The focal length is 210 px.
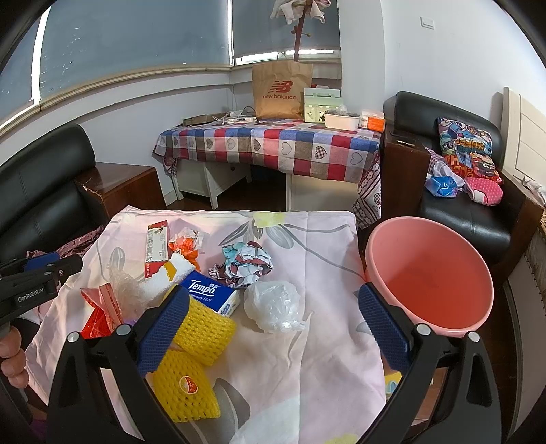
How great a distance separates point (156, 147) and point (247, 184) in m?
0.745

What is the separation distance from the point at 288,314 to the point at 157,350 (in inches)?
5.59

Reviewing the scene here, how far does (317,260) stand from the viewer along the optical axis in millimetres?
292

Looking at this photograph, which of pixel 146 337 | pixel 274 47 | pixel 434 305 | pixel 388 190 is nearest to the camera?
pixel 146 337

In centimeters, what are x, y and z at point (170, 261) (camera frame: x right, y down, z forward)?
(-13.5, 4.7, 24.8)

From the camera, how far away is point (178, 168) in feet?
4.300

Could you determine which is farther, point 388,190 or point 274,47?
point 274,47

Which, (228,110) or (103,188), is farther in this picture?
(228,110)

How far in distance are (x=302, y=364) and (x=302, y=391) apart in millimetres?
30

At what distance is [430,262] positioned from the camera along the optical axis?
316mm

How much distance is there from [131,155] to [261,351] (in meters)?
1.352

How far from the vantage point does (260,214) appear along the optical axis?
0.358 metres

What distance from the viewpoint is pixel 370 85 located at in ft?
3.232

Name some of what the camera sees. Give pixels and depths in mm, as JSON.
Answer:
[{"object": "crumpled multicoloured paper ball", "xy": [244, 263], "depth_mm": 245}, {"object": "crumpled white plastic bag", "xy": [273, 306], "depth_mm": 191}, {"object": "blue Tempo tissue pack", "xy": [213, 294], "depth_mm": 222}, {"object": "round pink plastic basin", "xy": [430, 277], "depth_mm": 320}]

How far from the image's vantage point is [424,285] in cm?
33.2

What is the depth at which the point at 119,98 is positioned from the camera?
0.790 m

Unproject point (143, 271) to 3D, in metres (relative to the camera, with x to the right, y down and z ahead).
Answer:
(-0.208, 0.073, 0.285)

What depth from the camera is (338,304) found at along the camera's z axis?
0.230 meters
